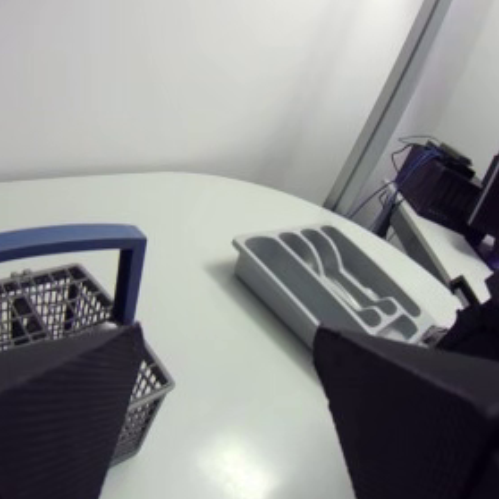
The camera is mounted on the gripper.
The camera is 35.7 centimeters above the tabletop.
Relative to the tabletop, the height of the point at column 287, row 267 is 3.3 centimeters.
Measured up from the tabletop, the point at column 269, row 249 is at 3.8 centimeters.
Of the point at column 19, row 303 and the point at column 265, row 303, the point at column 265, row 303 is lower.
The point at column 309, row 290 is 3.1 centimeters above the tabletop.
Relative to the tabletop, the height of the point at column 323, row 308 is 2.4 centimeters.
